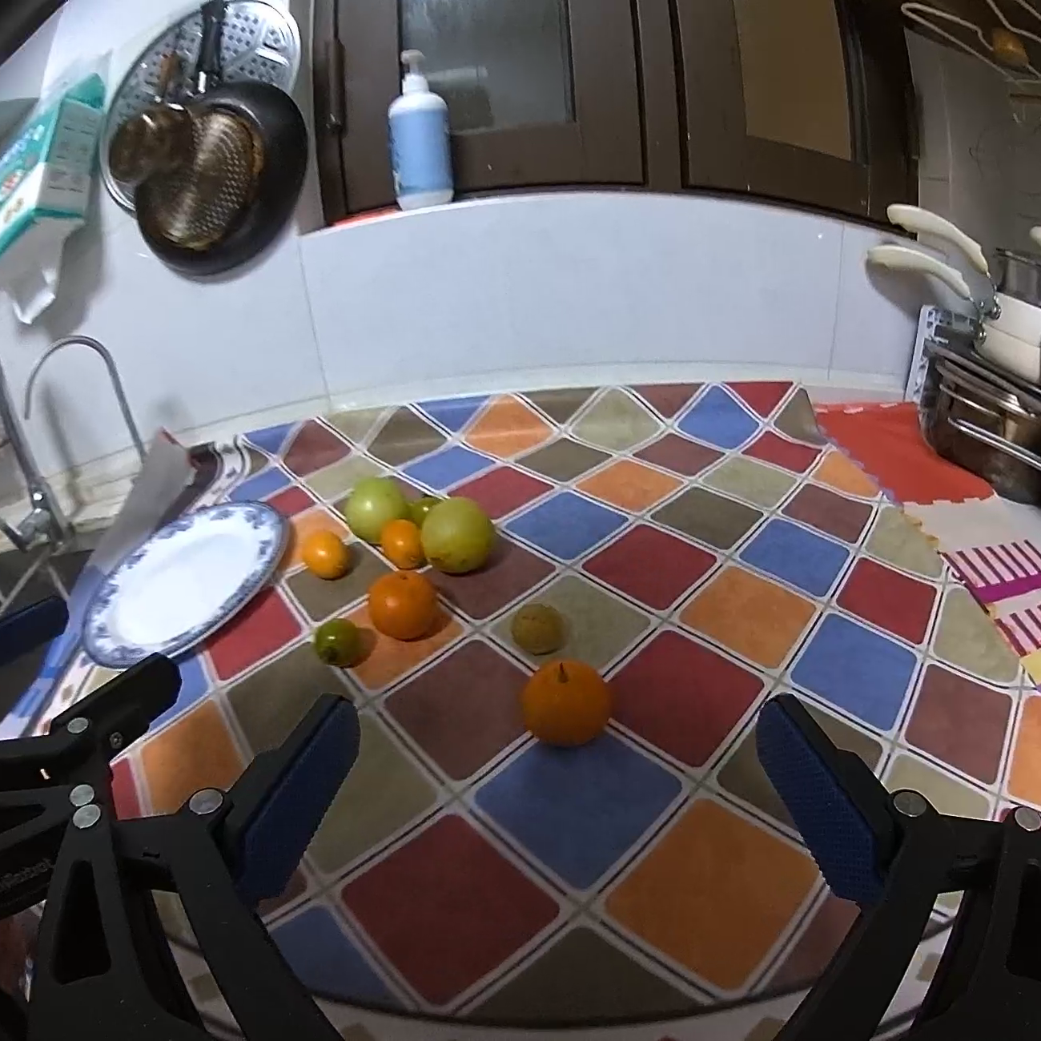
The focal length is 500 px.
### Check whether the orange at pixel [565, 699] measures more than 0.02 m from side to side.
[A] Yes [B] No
A

